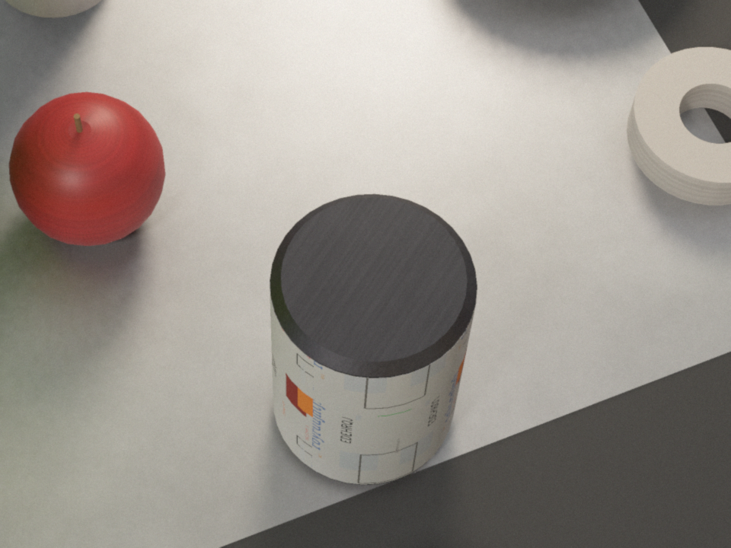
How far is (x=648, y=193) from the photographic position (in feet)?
2.452

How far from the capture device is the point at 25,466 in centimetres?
67.6

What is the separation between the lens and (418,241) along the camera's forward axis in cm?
60.5

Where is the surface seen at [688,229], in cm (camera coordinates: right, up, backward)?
(14.2, 2.0, -73.9)

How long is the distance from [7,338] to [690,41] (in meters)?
0.341

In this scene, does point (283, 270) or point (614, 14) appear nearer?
point (283, 270)

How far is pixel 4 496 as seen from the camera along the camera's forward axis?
2.196 ft

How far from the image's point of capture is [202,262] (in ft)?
2.372

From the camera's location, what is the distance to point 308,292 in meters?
0.593

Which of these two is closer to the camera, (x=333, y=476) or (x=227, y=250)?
(x=333, y=476)

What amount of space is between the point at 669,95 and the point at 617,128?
1.12 inches

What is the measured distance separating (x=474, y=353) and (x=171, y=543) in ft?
0.487

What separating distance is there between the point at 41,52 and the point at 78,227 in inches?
4.79

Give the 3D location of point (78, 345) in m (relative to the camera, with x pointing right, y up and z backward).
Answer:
(-0.119, -0.030, -0.702)

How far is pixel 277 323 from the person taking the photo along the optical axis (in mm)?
596

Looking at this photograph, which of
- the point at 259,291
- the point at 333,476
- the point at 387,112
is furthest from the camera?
the point at 387,112

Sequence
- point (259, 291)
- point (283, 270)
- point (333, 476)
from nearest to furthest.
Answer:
point (283, 270)
point (333, 476)
point (259, 291)

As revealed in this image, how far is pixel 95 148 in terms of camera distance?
680 millimetres

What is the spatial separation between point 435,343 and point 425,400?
0.037 m

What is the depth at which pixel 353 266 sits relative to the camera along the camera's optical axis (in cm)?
59.9

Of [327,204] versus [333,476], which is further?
[333,476]

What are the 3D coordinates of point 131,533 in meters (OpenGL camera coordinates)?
(-0.092, -0.102, -0.664)

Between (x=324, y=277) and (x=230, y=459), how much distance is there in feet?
0.388
